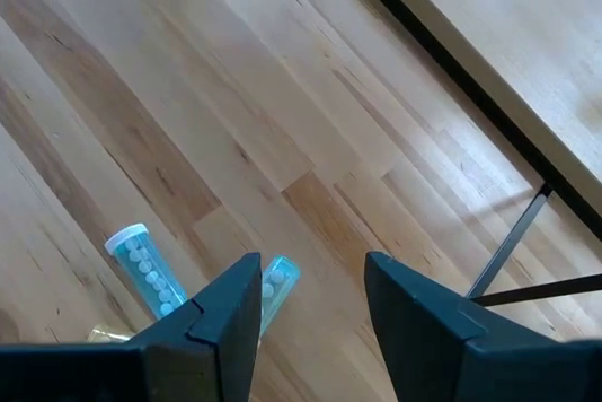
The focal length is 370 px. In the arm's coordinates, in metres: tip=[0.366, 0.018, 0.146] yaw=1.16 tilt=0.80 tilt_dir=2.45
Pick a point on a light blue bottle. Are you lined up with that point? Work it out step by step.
Light blue bottle: at (276, 281)
Going straight down, the gripper lands at: (236, 317)
Gap right in the image ≈ 0.025 m
Gap up in the image ≈ 0.024 m
Image right, in the arm's axes = (cos(yaw), sin(yaw)) = (cos(1.16), sin(1.16)) = (0.399, 0.917)
Image up, in the arm's axes = (-sin(yaw), cos(yaw)) = (-0.917, 0.399)
Move = gap right · image right + gap up · image up = 0.025 · (0.399, 0.917) + 0.024 · (-0.917, 0.399) = (-0.012, 0.033) m
New position = tip + move = (0.366, 0.018) + (-0.012, 0.033) = (0.354, 0.051) m
Length of the move = √((-0.012)² + 0.033²) = 0.035 m
Lined up (within 0.02 m)? 0.035 ≥ 0.02, so no
